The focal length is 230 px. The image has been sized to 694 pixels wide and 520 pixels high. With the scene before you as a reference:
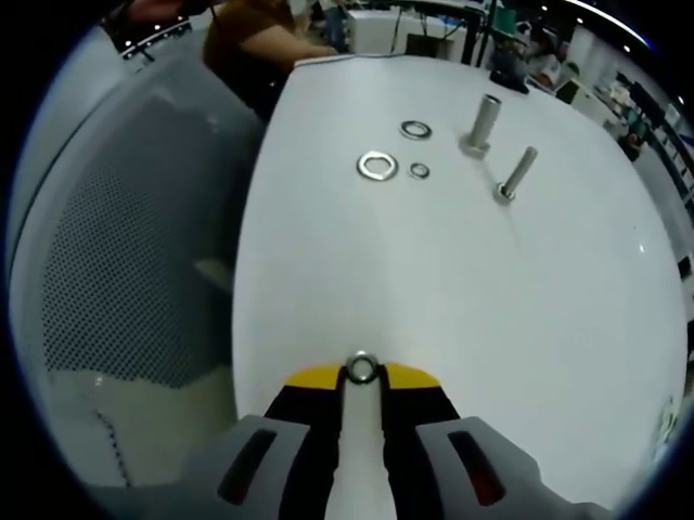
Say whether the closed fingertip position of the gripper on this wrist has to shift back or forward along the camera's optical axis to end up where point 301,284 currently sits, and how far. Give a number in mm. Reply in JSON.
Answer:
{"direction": "forward", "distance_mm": 20}

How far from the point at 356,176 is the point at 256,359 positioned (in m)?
0.157

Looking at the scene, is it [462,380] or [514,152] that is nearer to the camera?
[462,380]

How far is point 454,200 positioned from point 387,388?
149mm

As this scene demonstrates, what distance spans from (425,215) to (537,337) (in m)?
0.127

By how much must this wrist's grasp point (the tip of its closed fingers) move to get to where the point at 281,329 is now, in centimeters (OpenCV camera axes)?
(-5.0, -2.1, 0.8)

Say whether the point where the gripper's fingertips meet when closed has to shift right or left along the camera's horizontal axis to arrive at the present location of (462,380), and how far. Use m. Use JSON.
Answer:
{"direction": "right", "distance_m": 0.061}

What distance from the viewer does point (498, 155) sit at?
0.644 feet

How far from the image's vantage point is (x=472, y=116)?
230 millimetres

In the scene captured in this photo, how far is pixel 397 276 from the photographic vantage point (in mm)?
145

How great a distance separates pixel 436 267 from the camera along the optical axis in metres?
0.147

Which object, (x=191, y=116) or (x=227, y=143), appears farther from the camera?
(x=227, y=143)

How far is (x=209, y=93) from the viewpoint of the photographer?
17.7 centimetres

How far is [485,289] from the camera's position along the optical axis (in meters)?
0.139

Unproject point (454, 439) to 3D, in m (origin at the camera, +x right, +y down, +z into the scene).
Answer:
(0.031, 0.054, 0.051)

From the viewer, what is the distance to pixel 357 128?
8.35 inches

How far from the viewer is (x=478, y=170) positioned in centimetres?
18.5

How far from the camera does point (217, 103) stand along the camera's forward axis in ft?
0.633

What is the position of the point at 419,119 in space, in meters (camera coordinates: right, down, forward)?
(0.074, -0.167, 0.219)

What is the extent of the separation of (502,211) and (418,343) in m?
0.134

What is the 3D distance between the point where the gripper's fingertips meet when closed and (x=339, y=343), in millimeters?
20

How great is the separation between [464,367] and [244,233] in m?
0.182

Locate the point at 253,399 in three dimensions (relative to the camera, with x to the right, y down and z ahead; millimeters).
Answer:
(-63, 84, 115)

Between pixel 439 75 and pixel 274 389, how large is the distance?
1.665ft

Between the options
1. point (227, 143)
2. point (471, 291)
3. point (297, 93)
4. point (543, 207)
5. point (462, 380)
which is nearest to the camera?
point (462, 380)

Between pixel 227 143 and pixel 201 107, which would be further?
pixel 227 143

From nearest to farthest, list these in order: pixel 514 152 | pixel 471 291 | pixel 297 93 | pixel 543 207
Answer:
pixel 471 291, pixel 543 207, pixel 514 152, pixel 297 93
